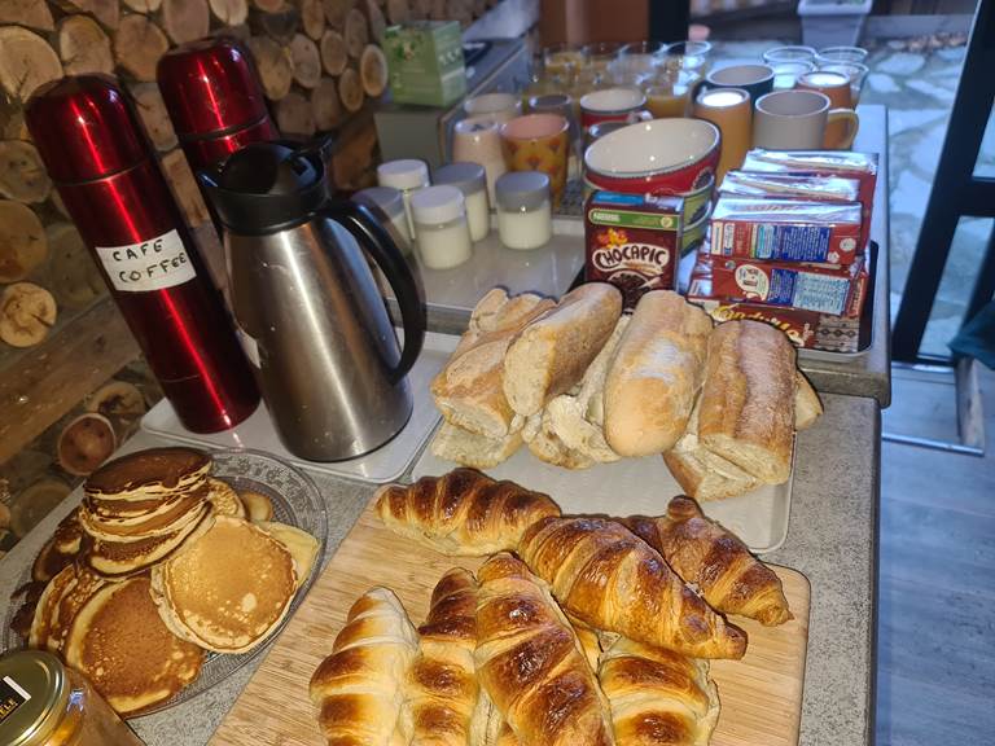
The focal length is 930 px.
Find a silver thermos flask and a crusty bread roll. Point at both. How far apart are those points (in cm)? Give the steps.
Silver thermos flask: at (315, 301), depth ≈ 72.3 cm
Crusty bread roll: at (656, 374), depth ≈ 70.0 cm
Gap across the image ≈ 26.8 cm
Depth gap = 72.3 − 70.0 = 2.3 cm
Total distance = √(gap across the image² + depth gap²) = √(26.8² + 2.3²) = 26.9 cm
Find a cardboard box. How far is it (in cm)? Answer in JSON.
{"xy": [781, 284], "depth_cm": 81.5}
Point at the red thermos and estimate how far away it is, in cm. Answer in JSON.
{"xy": [141, 246], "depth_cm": 75.3}
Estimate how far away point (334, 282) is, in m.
0.73
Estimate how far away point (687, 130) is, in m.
1.02
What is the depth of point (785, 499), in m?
0.73
